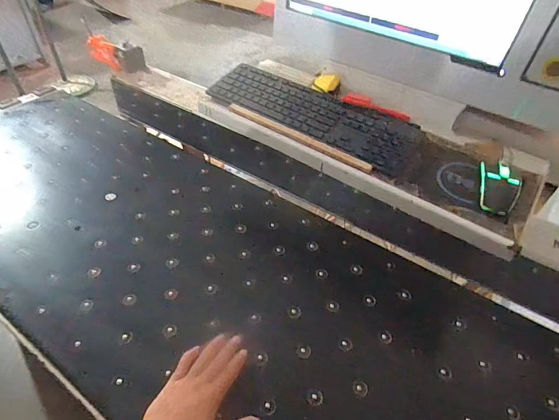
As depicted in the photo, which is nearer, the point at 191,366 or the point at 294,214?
the point at 191,366

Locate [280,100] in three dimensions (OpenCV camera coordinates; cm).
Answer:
(0.3, -22.5, 72.7)

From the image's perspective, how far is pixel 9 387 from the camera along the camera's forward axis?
1551 mm

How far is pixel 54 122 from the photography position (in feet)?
3.422

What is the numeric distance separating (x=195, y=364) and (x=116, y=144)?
0.683 meters

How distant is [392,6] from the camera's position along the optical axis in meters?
0.662

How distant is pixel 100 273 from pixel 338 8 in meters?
0.706

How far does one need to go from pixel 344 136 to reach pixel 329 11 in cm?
29.4

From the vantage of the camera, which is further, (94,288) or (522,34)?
(94,288)

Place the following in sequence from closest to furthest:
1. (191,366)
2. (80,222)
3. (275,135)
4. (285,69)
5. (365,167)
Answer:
(191,366), (365,167), (275,135), (80,222), (285,69)

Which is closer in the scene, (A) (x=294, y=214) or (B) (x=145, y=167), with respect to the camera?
(A) (x=294, y=214)

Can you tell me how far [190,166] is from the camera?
0.908 m

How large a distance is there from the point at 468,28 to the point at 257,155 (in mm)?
532

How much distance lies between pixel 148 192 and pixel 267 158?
306 millimetres

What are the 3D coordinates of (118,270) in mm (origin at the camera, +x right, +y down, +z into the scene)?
(-305, 115, 666)

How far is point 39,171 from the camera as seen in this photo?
876 millimetres

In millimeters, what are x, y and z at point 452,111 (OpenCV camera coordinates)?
(331, -188, 674)

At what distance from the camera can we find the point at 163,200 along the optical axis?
31.77 inches

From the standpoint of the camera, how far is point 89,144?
0.966m

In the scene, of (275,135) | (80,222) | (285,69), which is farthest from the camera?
(285,69)

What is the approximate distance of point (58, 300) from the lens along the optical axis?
2.031ft

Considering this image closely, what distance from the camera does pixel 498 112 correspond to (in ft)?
2.068

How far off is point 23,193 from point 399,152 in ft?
2.761
